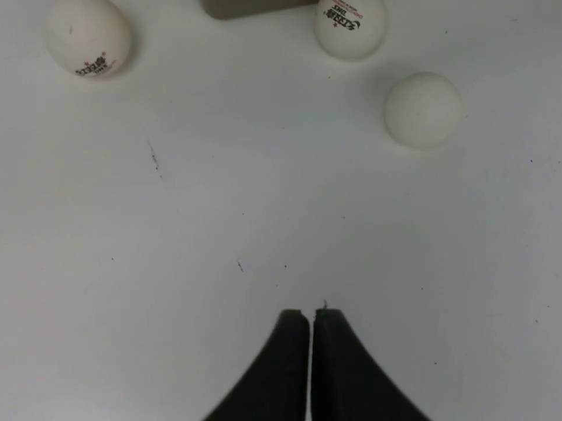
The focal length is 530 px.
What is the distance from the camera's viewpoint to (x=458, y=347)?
27.0cm

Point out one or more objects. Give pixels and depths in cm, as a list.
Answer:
- plain ball (421, 110): 27.2 cm

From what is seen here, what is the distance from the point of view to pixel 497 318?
0.911 ft

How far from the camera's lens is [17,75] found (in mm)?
279

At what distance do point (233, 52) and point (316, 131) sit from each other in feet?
0.214

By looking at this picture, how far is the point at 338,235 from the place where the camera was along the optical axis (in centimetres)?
27.8

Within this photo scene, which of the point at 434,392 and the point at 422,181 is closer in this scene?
the point at 434,392

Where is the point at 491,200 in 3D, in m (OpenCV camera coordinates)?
(0.120, -0.006, 0.298)

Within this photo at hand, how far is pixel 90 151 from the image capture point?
0.894ft

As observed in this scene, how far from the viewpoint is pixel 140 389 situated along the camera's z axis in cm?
24.3

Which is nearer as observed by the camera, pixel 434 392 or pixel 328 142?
pixel 434 392

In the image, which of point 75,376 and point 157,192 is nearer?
point 75,376

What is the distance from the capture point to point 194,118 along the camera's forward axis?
28.6 cm

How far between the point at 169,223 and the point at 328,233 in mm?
82

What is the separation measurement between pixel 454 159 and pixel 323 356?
234mm

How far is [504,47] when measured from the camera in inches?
13.04

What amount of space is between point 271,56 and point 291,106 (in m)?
0.033

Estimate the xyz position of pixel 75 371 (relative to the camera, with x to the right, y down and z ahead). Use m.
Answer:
(-0.092, 0.072, 0.242)
